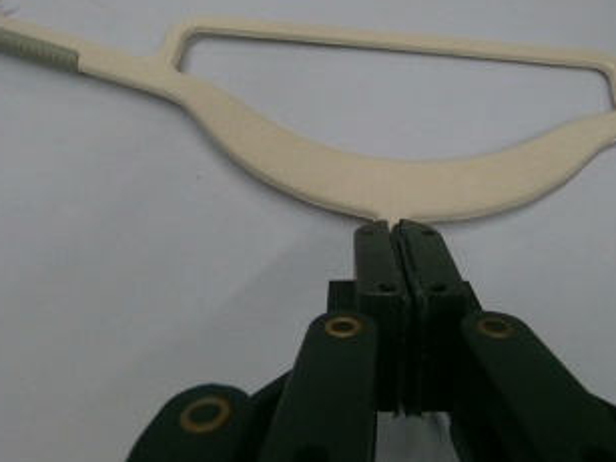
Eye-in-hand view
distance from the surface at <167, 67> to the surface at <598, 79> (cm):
14.4
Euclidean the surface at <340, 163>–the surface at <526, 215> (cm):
5.3
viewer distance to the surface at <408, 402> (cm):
7.9
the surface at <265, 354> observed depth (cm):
10.9
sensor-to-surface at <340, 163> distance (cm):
11.2
